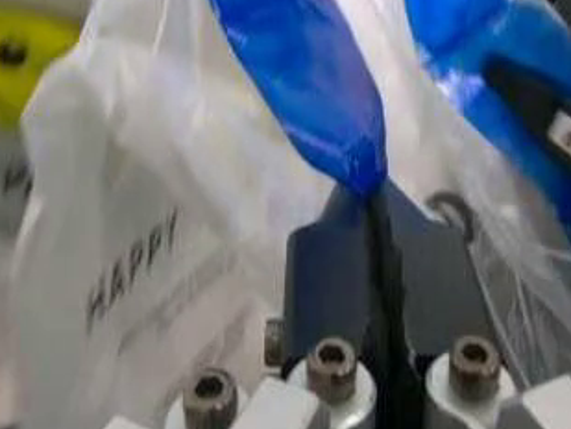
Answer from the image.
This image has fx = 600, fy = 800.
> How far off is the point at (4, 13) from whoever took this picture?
roughly 0.329 m
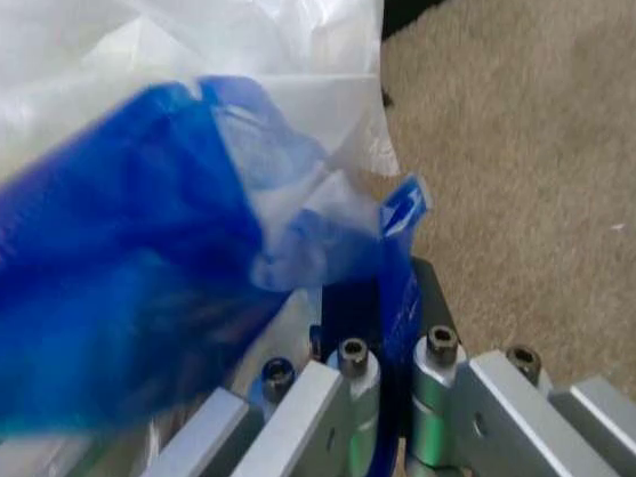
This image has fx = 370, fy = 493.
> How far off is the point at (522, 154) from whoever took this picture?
roughly 0.352 m
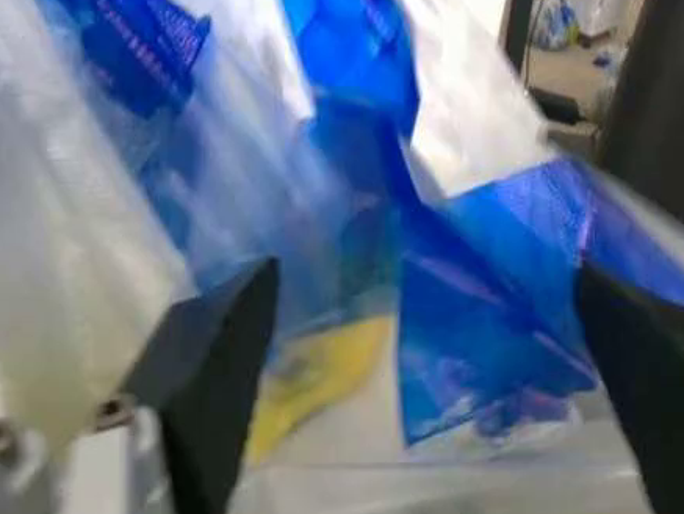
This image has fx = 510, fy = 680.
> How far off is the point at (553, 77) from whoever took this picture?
roughly 2.028 m
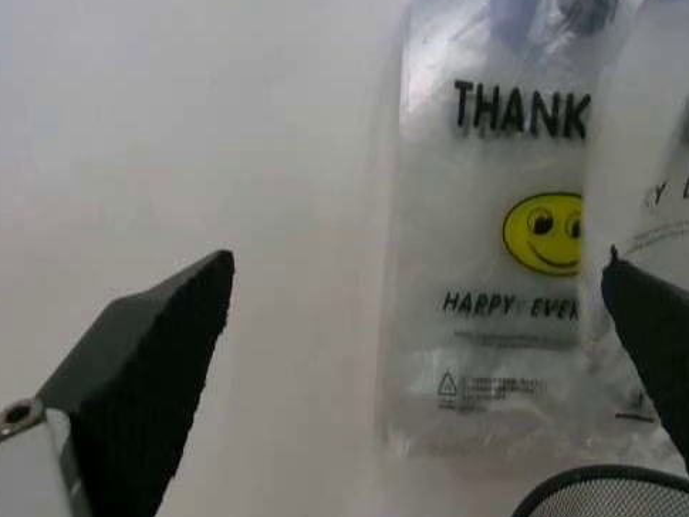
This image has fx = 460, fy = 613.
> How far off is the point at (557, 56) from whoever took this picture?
roughly 0.406 m
